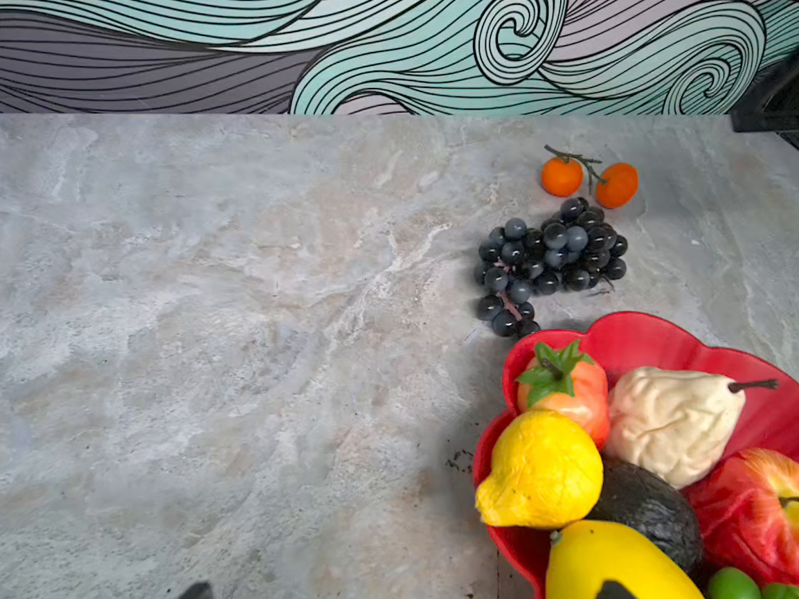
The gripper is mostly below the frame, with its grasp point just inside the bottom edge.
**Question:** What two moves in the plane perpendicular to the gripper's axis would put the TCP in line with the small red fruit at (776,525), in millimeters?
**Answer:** The in-plane displacement from the gripper axis to the small red fruit at (776,525) amounts to 184 mm right and 97 mm down.

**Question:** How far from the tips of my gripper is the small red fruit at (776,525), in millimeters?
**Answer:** The small red fruit at (776,525) lies roughly 232 mm from the fingertips.

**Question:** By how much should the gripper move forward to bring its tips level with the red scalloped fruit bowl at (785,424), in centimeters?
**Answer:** Measured along the approach axis, the fingertips are short of the red scalloped fruit bowl at (785,424) by 18.6 cm.

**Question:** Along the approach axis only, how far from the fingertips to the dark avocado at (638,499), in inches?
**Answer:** In the pointing direction, the distance still to close between the jaws and the dark avocado at (638,499) is 4.5 in.

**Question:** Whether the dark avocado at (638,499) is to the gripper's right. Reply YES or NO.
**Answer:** YES.

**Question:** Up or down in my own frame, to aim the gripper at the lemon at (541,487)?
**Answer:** To aim directly at the lemon at (541,487), the end effector must shift, in its own frame, down.

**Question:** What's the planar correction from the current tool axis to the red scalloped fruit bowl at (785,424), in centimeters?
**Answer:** The in-plane displacement from the gripper axis to the red scalloped fruit bowl at (785,424) amounts to 25.2 cm right and 10.3 cm down.

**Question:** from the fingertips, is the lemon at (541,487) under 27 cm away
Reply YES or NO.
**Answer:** YES.

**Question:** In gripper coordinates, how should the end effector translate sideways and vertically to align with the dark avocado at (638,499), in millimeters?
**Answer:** The sideways and vertical offset from the gripper's axis to the dark avocado at (638,499) is 119 mm right and 92 mm down.

